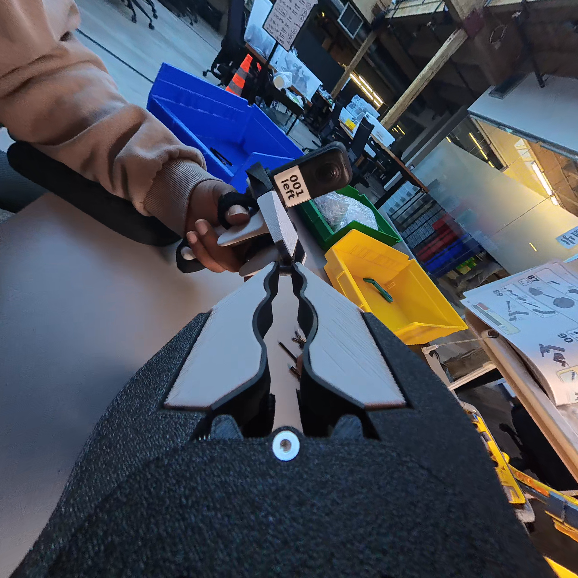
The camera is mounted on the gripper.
1. I'd like the distance from the camera to the spot at pixel (147, 192). In cm, please. No need to be exact.
Its depth is about 25 cm.
2. How much is the distance from the spot at pixel (45, 145) to the spot at pixel (45, 105)? In cm, please. No need to be exact.
About 4 cm.
3. Estimate the distance from the camera to the spot at pixel (388, 392). In cm, please. No need to be exact.
7 cm or so.
4. For the spot at pixel (509, 352) and the spot at pixel (354, 270), whose distance to the camera is larger?
The farther one is the spot at pixel (354, 270).
5. If I'm looking through this camera, how far away is the spot at pixel (45, 145)? In cm, please. No need to be exact.
The depth is 24 cm.
